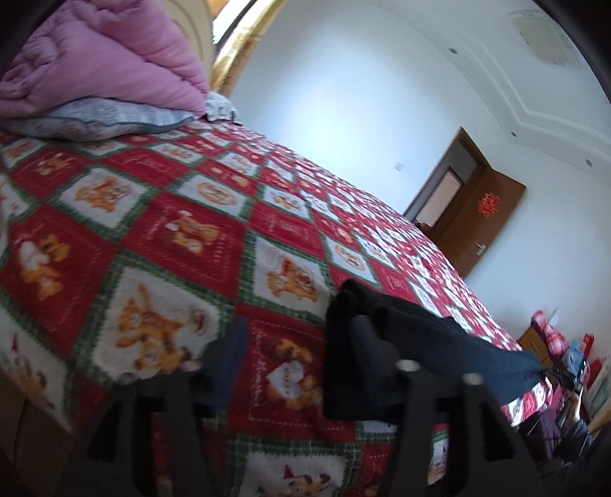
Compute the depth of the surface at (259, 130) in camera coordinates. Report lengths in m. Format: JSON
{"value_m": 2.097}
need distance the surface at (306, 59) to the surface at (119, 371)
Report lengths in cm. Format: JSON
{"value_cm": 262.6}
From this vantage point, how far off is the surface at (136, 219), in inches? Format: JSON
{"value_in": 6.2}
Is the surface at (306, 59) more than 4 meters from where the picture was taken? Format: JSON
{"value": false}
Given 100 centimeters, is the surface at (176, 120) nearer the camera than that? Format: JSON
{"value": true}
